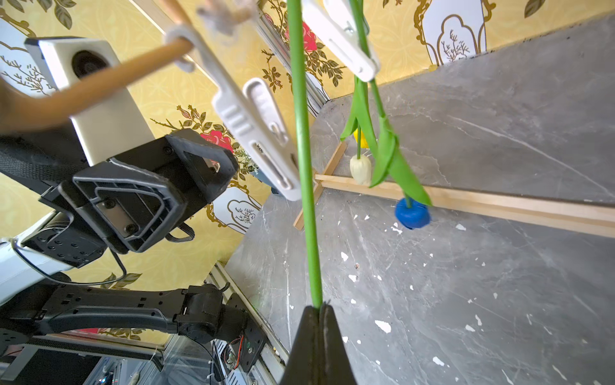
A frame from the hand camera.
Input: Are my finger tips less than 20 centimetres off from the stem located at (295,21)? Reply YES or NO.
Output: YES
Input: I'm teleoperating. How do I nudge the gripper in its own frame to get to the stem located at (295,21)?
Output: 0.7 centimetres left, 10.2 centimetres up, 1.9 centimetres forward
